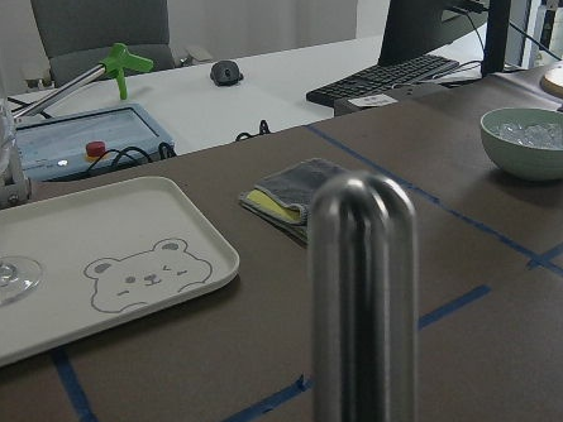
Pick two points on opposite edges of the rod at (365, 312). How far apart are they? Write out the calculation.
True span ≈ 1.9 cm
Edge pixels: (313, 312), (415, 312)
Span in the image = 415 − 313 = 102 px
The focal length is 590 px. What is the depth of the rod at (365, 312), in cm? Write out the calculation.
Depth = focal length × true span ÷ span in the image = 590 × 1.9 ÷ 102 = 11.0 cm
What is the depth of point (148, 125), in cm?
104.2
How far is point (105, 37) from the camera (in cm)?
210.1
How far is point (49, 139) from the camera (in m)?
0.979
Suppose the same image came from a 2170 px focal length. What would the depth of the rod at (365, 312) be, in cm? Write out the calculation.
Depth = focal length × true span ÷ span in the image = 2170 × 1.9 ÷ 102 = 40.4 cm
